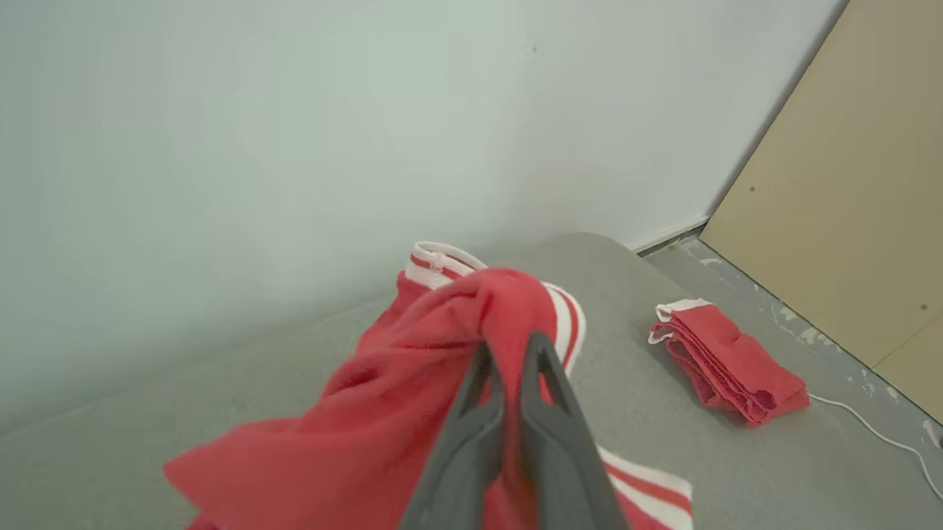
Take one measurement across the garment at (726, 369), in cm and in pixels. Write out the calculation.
Actual size ≈ 16.0 cm
Opposite edges: (656, 307), (778, 415)
Apparent size = √((778 - 656)² + (415 - 307)²) = 163 px
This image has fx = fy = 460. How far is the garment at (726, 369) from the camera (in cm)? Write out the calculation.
Distance from the camera = focal length × actual size / apparent size = 460 × 16.0 / 163 = 45.2 cm
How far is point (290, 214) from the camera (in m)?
0.480
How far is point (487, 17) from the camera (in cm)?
47.6
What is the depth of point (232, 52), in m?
0.353
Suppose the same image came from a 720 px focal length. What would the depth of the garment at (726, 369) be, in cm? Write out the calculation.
Distance from the camera = focal length × actual size / apparent size = 720 × 16.0 / 163 = 70.7 cm
